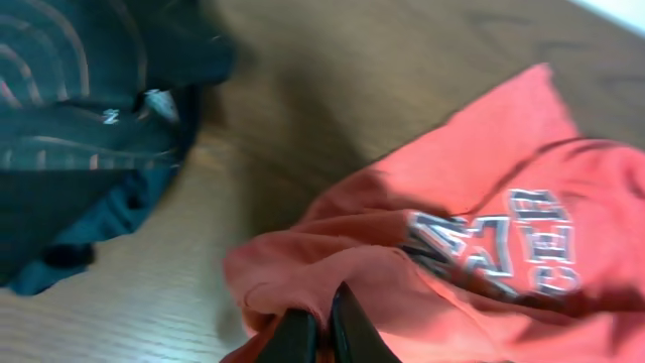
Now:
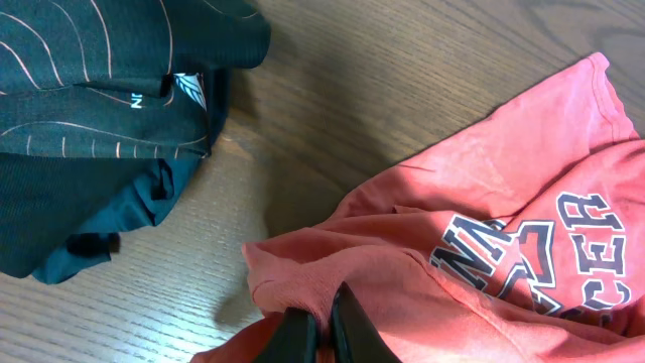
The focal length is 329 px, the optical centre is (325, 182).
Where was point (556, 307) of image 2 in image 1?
[512, 293]
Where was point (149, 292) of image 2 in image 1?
[128, 301]
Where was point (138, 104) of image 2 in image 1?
[111, 120]
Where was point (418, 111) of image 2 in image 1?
[380, 119]
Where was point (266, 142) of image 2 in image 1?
[237, 151]
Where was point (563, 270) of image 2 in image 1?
[517, 260]
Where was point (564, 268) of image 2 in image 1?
[518, 258]
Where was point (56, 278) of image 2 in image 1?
[32, 290]
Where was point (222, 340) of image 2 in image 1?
[199, 343]
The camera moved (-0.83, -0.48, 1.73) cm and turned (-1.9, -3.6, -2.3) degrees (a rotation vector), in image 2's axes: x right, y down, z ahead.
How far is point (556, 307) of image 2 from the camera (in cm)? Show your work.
In image 1: (512, 293)
Lens distortion: small
Corrected for the turn = (512, 293) rotated by (1.9, 3.6, 2.3) degrees = (533, 293)
Disparity in x = 533 - 556 = -23 px
Pixels from centre = 533 - 325 = 208 px
Depth = (focal length * move right - pixels from centre * move ahead) / disparity = (329 * (-0.83) - 208 * 1.73) / (-23) = (-273.07 - 359.84) / (-23) = -632.91 / (-23) = 27.5 cm
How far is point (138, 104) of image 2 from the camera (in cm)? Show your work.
In image 1: (111, 120)
Lens distortion: small
Corrected for the turn = (111, 120) rotated by (1.9, 3.6, 2.3) degrees = (141, 103)
Disparity in x = 141 - 138 = 3 px, too small to triangulate
Depth by eye ~ 13.4 cm
